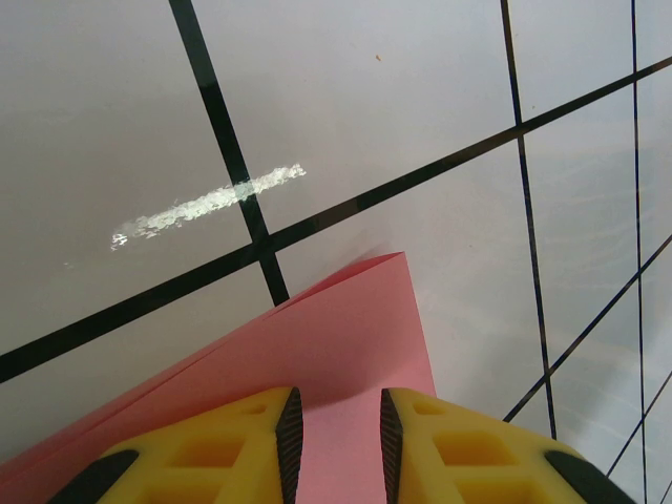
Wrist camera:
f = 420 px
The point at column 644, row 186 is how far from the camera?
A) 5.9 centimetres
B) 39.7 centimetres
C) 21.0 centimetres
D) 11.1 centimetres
C
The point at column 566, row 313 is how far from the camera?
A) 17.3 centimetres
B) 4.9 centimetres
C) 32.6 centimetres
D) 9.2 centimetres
A
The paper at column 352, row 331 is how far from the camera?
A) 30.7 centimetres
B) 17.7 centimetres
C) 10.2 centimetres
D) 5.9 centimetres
C
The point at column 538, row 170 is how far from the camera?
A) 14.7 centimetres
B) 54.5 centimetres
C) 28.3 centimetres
A
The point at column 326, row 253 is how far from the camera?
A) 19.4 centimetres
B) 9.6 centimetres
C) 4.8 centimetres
B
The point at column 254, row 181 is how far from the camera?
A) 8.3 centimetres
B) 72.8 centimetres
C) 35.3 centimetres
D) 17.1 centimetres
A
